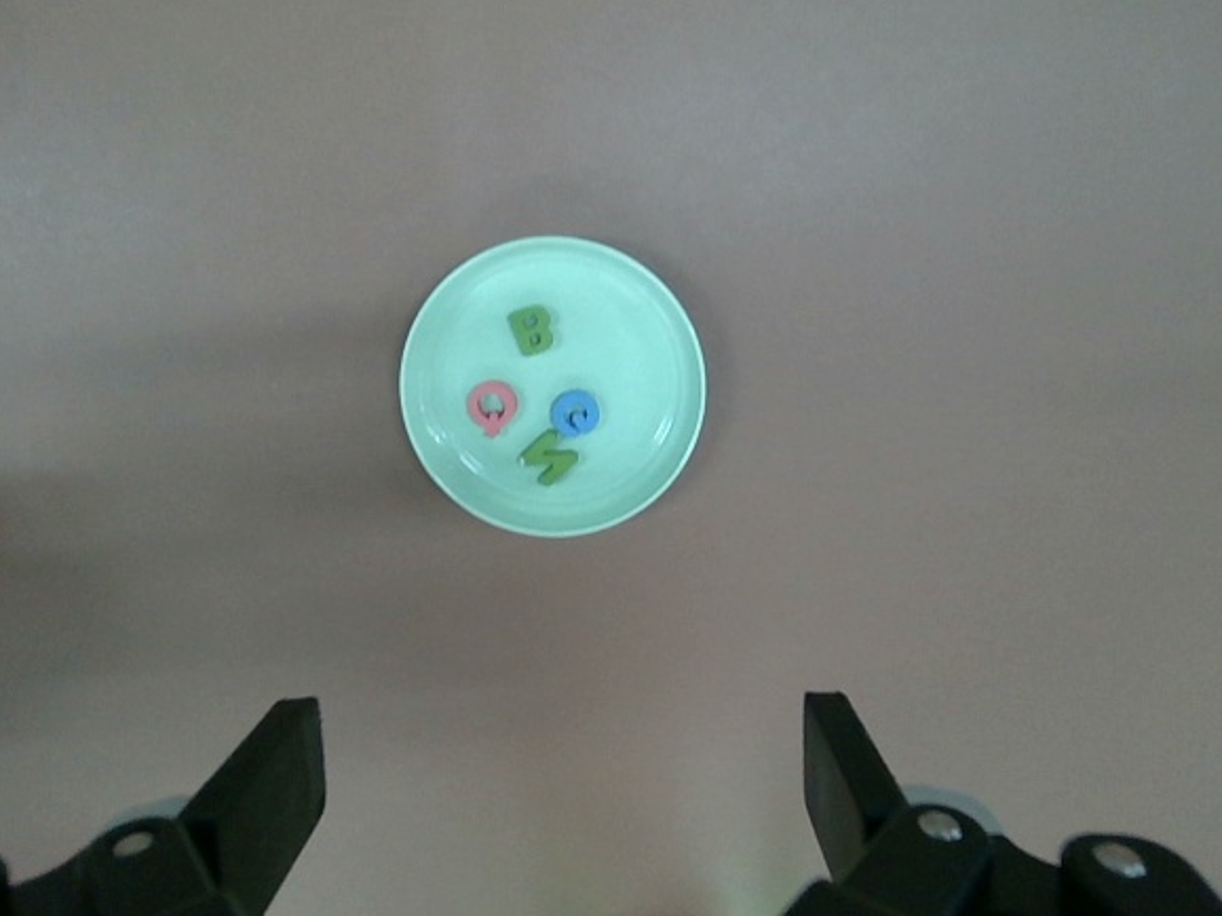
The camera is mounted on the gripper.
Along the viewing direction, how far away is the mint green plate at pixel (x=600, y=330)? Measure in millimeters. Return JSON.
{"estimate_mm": 544}
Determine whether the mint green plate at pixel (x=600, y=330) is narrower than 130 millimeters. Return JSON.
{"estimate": false}
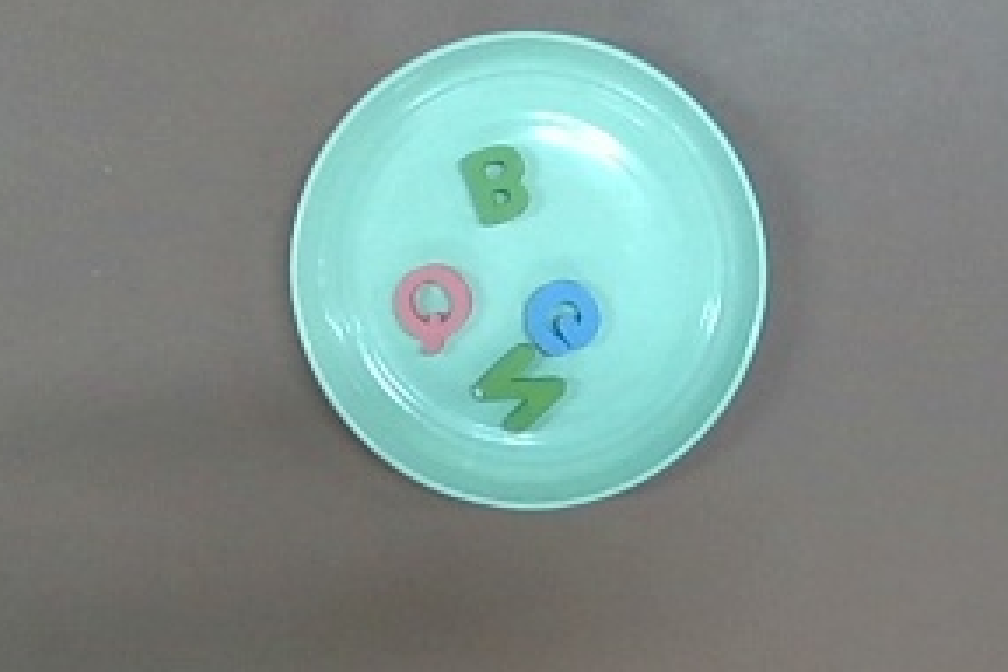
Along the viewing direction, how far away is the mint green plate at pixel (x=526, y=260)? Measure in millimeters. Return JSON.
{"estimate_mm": 585}
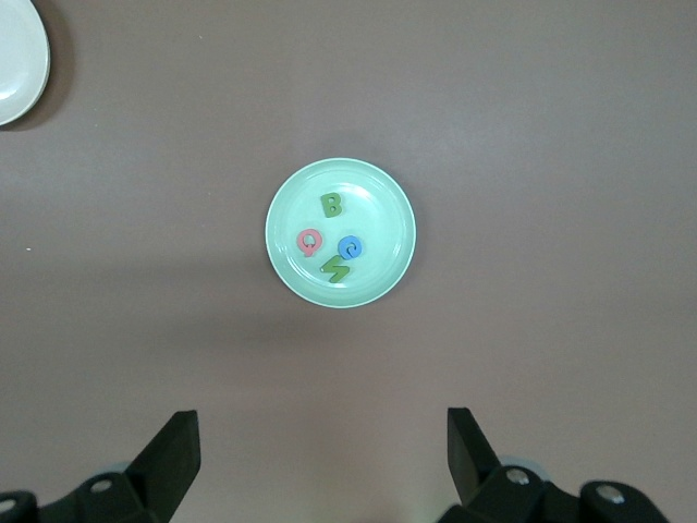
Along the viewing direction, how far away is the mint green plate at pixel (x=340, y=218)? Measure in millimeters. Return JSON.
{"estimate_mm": 575}
